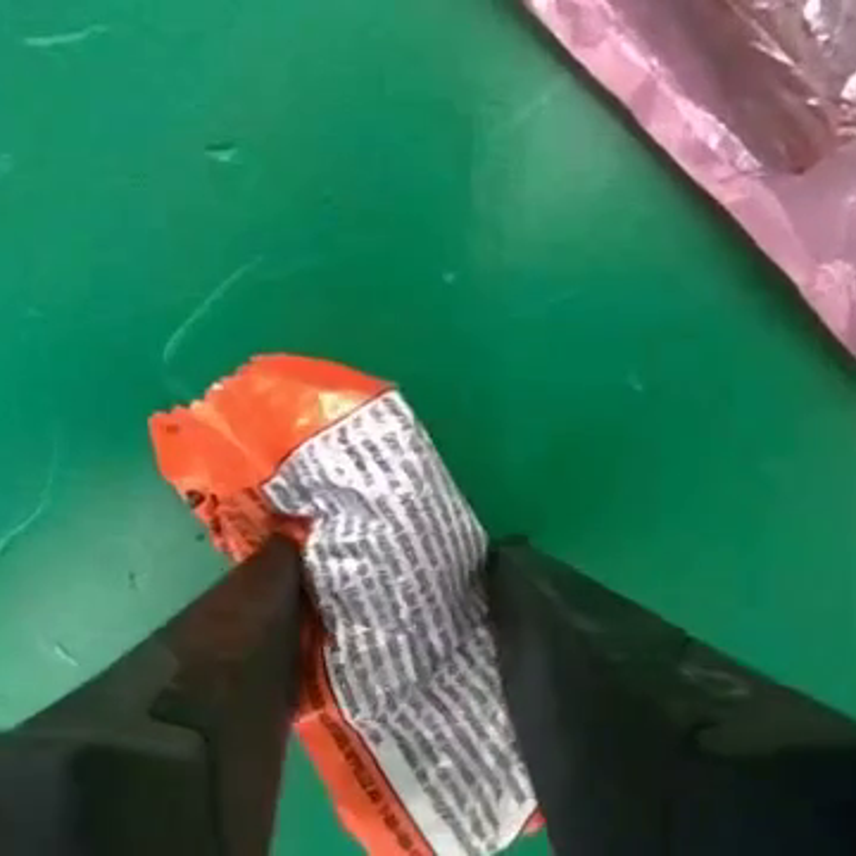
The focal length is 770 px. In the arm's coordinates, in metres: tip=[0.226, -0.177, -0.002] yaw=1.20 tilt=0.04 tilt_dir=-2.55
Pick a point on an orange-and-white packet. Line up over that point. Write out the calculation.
Orange-and-white packet: pixel (367, 571)
Going straight down, the gripper lands at: (396, 569)
Gap right in the image ≈ -0.004 m
Gap up in the image ≈ 0.008 m
Image right, in the arm's axes = (cos(yaw), sin(yaw)) = (cos(1.20), sin(1.20)) = (0.362, 0.932)
Image up, in the arm's axes = (-sin(yaw), cos(yaw)) = (-0.932, 0.362)
Move = gap right × image right + gap up × image up = -0.004 × (0.362, 0.932) + 0.008 × (-0.932, 0.362) = (-0.009, -0.001) m
Goal = tip + move = (0.226, -0.177) + (-0.009, -0.001) = (0.217, -0.178) m
Distance to move = √((-0.009)² + (-0.001)²) = 0.009 m
Lined up before the move (within 0.02 m)? 0.009 < 0.02, so yes
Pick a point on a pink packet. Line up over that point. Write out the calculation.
Pink packet: pixel (842, 167)
Going straight down, the gripper lands at: (396, 569)
Gap right in the image ≈ 0.051 m
Gap up in the image ≈ 0.054 m
Image right, in the arm's axes = (cos(yaw), sin(yaw)) = (cos(1.20), sin(1.20)) = (0.362, 0.932)
Image up, in the arm's axes = (-sin(yaw), cos(yaw)) = (-0.932, 0.362)
Move = gap right × image right + gap up × image up = 0.051 × (0.362, 0.932) + 0.054 × (-0.932, 0.362) = (-0.032, 0.067) m
Goal = tip + move = (0.226, -0.177) + (-0.032, 0.067) = (0.194, -0.110) m
Distance to move = √((-0.032)² + 0.067²) = 0.074 m
Lined up before the move (within 0.02 m)? 0.074 ≥ 0.02, so no
